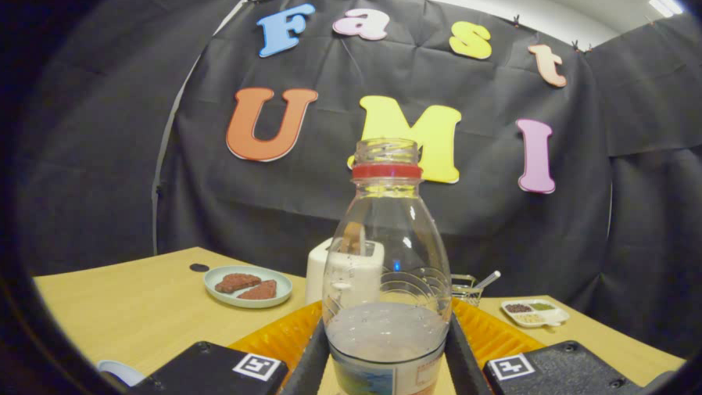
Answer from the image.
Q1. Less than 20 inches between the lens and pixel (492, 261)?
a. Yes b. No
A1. b.

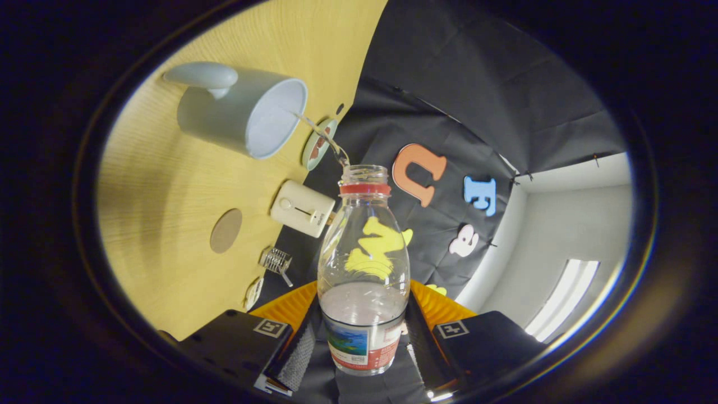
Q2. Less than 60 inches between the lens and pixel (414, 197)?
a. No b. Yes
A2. b.

